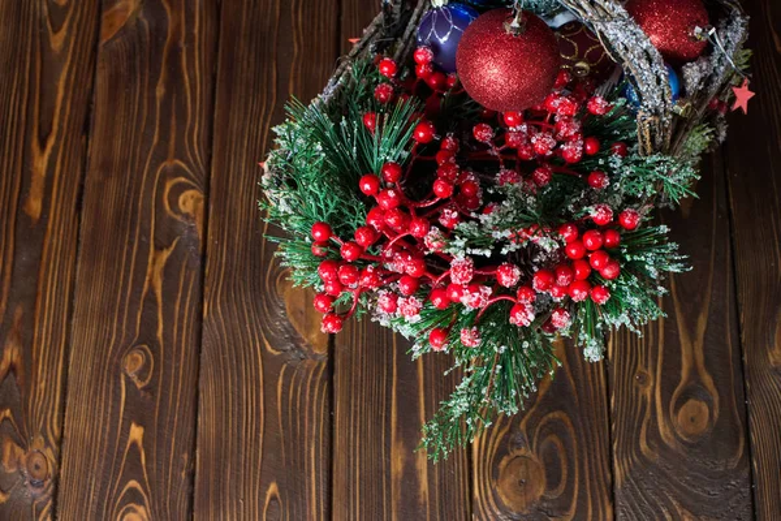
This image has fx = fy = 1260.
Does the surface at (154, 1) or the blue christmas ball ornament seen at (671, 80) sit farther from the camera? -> The surface at (154, 1)
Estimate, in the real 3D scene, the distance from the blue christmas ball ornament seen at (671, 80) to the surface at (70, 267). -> Approximately 19.4 in
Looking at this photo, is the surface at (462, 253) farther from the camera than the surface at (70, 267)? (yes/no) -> No
